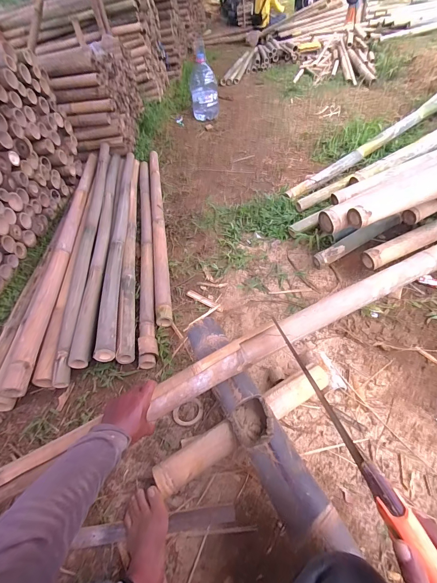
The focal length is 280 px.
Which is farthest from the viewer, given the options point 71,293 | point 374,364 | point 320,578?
point 71,293

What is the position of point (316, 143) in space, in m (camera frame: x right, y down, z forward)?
(0.727, -1.094, 2.106)

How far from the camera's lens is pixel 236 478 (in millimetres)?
684

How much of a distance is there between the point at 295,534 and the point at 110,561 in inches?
15.72

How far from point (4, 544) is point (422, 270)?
0.933m

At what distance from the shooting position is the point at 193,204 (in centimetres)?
169.2

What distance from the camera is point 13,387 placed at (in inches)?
31.54

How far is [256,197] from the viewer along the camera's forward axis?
159.9 centimetres

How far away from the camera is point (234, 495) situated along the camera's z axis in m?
0.662

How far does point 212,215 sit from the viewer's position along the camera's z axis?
149.4 centimetres

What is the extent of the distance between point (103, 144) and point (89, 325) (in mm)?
1631

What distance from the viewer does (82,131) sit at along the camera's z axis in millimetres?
2030

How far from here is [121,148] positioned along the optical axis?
205.6 centimetres

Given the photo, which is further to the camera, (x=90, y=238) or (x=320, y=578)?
(x=90, y=238)

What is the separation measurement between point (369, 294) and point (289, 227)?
2.339ft

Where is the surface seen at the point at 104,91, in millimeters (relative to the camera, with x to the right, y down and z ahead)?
(-748, -1311, 1862)

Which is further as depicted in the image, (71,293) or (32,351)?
(71,293)

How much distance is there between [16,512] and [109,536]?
0.451m

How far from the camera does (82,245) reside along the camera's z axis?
1258mm

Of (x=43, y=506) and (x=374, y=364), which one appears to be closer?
(x=43, y=506)

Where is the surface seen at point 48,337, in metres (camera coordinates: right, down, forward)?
(-0.565, 0.152, 0.947)

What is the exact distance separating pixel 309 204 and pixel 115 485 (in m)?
1.372

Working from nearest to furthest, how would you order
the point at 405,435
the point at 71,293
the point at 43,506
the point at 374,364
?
the point at 43,506, the point at 405,435, the point at 374,364, the point at 71,293
